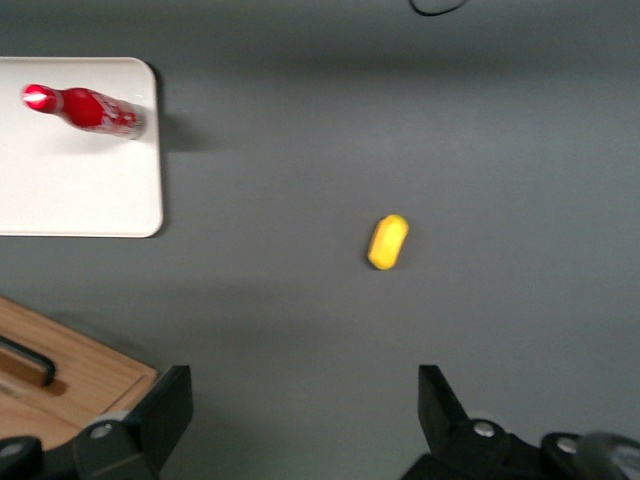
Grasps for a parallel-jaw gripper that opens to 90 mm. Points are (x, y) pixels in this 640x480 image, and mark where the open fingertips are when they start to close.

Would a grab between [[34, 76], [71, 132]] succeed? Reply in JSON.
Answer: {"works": true}

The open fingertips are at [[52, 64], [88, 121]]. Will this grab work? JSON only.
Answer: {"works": false, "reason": "slips"}

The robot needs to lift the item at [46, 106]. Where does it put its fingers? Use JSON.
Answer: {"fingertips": [[48, 133], [72, 75]]}

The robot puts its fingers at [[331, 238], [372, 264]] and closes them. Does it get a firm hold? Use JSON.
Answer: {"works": false, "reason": "finger_hits_object"}

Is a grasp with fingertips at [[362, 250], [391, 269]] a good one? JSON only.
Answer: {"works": true}

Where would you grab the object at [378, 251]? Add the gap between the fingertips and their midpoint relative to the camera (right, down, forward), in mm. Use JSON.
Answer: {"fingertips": [[368, 233], [403, 246]], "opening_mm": 58, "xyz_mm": [93, -1, 585]}

